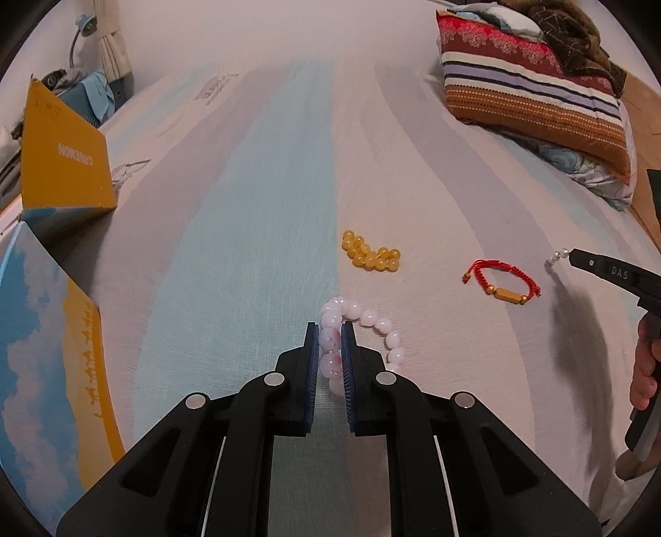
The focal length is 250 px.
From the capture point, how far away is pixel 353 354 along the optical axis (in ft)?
0.308

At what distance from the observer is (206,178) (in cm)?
29.0

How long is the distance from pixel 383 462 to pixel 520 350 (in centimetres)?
14.2

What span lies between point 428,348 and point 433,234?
12.2 cm

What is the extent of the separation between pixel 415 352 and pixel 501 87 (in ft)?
2.391

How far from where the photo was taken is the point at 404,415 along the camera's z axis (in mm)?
58

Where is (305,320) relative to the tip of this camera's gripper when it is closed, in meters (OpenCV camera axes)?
(-0.016, -0.001, 0.043)

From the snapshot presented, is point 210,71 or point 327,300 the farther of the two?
point 210,71

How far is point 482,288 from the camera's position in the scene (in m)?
0.195

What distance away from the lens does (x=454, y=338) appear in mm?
167

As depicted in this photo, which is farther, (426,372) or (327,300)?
(327,300)

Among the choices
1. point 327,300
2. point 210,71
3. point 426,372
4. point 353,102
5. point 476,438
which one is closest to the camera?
point 476,438

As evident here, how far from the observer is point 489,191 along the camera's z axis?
0.308 m

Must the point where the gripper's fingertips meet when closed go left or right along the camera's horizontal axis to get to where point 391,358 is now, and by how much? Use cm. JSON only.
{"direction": "right", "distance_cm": 4.1}

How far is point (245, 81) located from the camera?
0.611 metres

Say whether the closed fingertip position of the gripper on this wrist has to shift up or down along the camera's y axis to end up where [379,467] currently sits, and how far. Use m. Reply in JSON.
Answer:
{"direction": "down", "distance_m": 0.081}

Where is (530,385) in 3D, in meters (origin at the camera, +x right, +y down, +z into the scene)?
(0.162, 0.092, 0.141)

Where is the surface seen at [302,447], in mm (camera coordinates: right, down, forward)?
(-16, 103, 122)

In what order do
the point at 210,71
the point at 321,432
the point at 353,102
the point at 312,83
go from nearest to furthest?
1. the point at 321,432
2. the point at 353,102
3. the point at 312,83
4. the point at 210,71

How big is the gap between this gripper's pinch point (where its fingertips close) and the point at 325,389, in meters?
0.040

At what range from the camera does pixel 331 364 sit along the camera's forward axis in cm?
13.7

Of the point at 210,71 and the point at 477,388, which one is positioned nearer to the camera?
the point at 477,388

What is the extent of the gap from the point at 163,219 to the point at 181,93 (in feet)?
2.336

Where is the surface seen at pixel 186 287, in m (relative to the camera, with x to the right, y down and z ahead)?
(-0.116, 0.013, 0.185)

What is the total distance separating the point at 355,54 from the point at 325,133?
70.4cm

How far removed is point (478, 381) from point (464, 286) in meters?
0.083

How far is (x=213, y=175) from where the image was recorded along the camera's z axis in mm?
294
